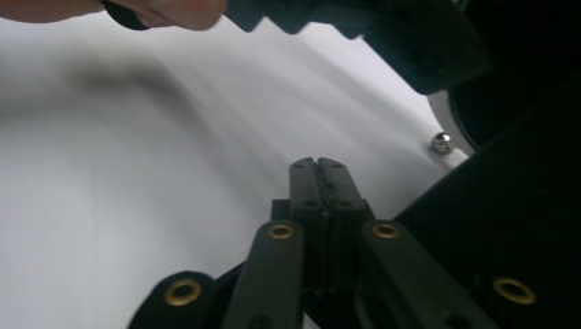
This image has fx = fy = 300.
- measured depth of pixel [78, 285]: 4 inches
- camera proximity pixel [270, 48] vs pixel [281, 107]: Pixel [281, 107]
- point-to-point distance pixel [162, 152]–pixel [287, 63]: 4 inches
